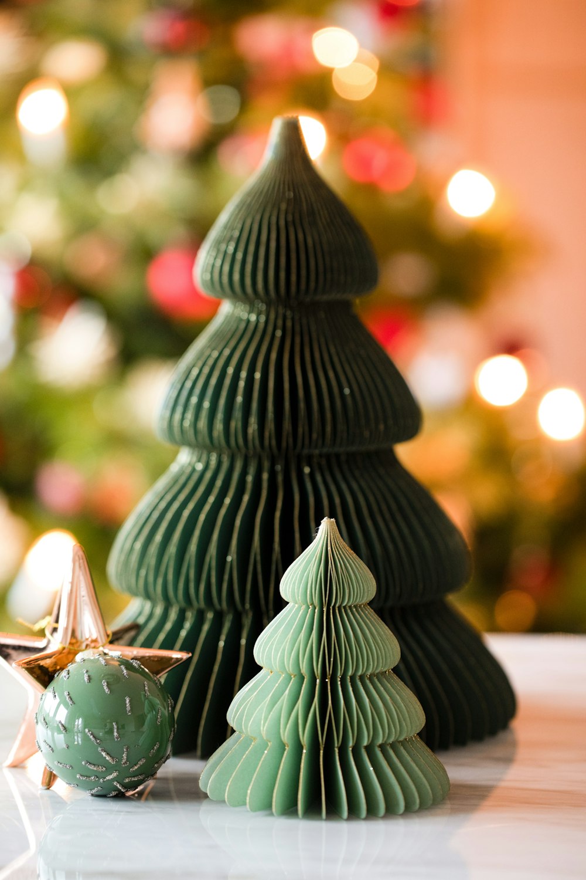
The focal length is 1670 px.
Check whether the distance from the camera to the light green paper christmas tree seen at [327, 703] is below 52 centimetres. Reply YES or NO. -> NO
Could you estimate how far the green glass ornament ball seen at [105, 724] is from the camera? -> 70.8 centimetres
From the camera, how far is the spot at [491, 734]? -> 82.2 centimetres
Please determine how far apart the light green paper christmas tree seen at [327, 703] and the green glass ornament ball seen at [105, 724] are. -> 9.5 centimetres
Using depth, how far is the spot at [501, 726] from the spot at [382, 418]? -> 16.8 centimetres
